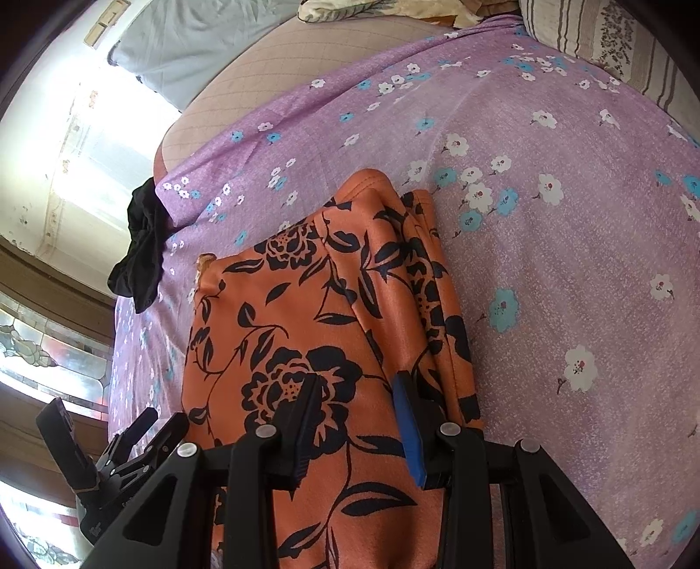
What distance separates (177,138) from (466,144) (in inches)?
21.76

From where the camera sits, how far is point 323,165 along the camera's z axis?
284 mm

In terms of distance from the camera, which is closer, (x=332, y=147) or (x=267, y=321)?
(x=267, y=321)

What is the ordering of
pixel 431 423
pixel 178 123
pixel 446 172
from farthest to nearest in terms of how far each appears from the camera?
pixel 178 123 → pixel 446 172 → pixel 431 423

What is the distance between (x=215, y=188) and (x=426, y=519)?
585 mm

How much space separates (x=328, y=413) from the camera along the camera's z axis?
0.121 metres

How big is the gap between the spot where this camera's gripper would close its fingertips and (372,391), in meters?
0.014

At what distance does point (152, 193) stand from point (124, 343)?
0.414 meters

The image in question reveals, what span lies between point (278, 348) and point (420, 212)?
5.02 inches

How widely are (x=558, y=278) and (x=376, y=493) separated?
5.59 inches

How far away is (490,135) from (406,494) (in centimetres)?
25.2

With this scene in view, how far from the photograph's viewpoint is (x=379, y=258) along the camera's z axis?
13.8 centimetres

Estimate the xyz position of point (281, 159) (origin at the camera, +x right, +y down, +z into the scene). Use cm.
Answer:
(-10.9, -22.6, 35.1)

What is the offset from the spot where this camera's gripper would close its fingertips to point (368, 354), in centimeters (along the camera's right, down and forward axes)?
(0.6, -1.5, -0.1)

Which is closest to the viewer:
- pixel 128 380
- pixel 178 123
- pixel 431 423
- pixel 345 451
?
pixel 431 423

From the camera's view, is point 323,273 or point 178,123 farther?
point 178,123

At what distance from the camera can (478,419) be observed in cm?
10.0

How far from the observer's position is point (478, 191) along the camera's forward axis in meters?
0.165

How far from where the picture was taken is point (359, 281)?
0.149 meters

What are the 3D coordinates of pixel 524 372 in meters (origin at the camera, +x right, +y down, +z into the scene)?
(0.087, 0.033, 0.116)

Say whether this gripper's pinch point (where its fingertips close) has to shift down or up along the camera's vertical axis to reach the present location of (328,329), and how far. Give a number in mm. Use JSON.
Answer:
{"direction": "up", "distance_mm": 25}

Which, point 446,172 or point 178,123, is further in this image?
point 178,123

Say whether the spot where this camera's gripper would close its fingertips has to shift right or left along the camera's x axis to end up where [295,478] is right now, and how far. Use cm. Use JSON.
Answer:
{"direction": "left", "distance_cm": 1.8}

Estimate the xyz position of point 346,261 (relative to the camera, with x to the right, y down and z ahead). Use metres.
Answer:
(-0.005, -0.028, 0.158)

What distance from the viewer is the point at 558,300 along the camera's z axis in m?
0.116

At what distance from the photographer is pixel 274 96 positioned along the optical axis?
329 millimetres

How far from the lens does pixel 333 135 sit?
0.993 feet
